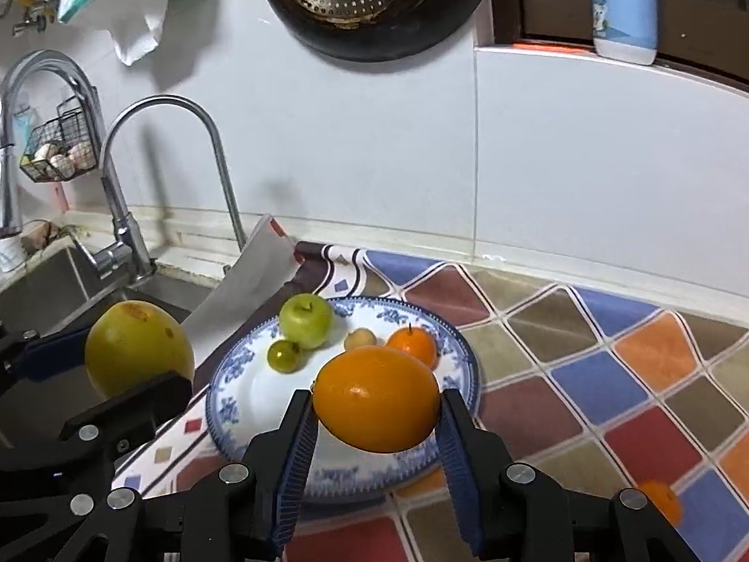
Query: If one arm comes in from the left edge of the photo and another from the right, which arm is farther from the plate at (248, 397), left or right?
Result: right
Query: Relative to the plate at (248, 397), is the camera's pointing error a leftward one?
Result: no
